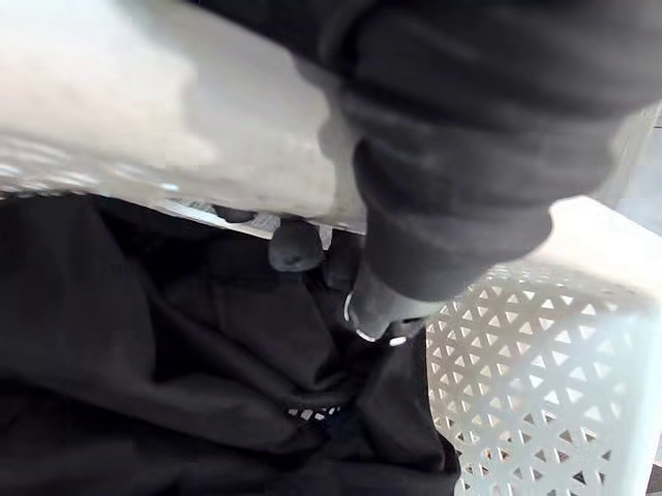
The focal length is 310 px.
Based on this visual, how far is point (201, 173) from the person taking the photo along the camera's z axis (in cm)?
6.4

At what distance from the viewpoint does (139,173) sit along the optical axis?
0.237 ft

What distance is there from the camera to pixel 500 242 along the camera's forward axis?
0.057 m

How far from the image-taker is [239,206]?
94mm

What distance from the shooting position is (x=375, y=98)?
4.7 centimetres

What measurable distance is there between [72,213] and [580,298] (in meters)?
0.231

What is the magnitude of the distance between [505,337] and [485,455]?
0.069 meters

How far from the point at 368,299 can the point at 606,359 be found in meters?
0.134

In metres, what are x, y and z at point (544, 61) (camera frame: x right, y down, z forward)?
(0.025, -0.023, 0.037)

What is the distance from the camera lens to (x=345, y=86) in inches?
1.99

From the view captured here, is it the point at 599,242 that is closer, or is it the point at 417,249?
the point at 417,249

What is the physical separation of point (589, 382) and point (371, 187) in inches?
6.39

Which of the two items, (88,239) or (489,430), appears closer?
(88,239)

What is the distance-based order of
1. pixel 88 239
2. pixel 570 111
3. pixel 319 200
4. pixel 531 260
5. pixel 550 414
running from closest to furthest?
pixel 570 111, pixel 319 200, pixel 531 260, pixel 88 239, pixel 550 414

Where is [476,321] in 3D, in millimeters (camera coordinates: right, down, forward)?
(94, 43, 209)

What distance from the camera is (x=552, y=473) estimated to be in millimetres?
149

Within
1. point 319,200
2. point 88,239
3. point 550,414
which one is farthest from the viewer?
point 550,414

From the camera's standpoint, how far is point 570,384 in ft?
0.504

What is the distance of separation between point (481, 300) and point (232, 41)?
0.669ft

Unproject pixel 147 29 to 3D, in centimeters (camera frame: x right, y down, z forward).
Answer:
(-2.8, -3.4, 4.6)

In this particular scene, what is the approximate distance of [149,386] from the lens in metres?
0.120

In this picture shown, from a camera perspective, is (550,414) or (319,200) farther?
(550,414)

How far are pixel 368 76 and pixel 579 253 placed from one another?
0.083 meters
